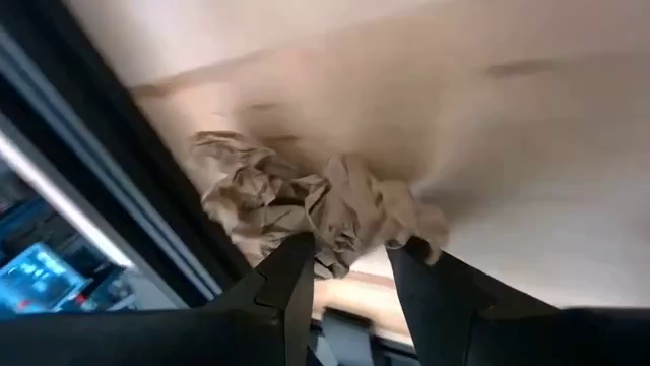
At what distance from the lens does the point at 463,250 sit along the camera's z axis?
90mm

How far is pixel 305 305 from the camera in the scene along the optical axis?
0.267 ft

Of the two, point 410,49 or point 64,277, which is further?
point 64,277

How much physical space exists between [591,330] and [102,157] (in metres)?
0.146

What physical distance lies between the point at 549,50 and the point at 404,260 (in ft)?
0.189

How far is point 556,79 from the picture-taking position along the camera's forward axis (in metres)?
0.053

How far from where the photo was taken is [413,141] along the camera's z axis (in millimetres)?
73

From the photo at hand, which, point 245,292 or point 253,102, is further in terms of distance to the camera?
point 253,102

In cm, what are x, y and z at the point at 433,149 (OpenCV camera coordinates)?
(2.3, -0.8, 7.2)

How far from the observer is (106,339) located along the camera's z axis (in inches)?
1.34

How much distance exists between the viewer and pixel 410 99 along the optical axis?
0.067 m

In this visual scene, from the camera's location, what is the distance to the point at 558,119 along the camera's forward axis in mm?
57

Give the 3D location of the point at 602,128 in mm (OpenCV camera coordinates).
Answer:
(47, -10, 55)

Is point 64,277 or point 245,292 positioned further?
point 64,277

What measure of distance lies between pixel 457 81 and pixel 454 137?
0.040ft

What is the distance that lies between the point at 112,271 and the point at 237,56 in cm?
231.5

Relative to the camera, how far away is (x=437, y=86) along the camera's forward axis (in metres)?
0.063
